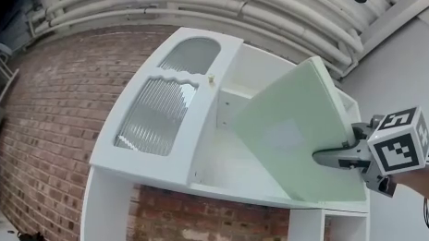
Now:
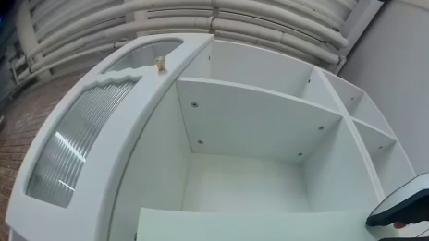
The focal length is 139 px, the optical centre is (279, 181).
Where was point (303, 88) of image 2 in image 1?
hidden
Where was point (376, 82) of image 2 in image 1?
[377, 92]
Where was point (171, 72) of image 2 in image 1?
[218, 85]
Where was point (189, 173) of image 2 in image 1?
[213, 142]
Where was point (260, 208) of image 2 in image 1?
[255, 172]
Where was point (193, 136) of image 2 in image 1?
[220, 119]
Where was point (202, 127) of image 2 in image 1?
[229, 116]
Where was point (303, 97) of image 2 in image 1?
hidden
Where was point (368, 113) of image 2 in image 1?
[351, 121]
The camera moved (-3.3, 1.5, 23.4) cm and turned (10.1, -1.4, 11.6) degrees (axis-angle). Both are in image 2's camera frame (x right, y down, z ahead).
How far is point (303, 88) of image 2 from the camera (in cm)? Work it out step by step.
Same point in image 1: hidden, so can't triangulate
Estimated depth ≈ 53.4 cm
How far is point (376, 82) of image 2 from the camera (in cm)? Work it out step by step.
Same point in image 1: (377, 92)
Lens distortion: too large to triangulate
Estimated depth ≈ 80.6 cm
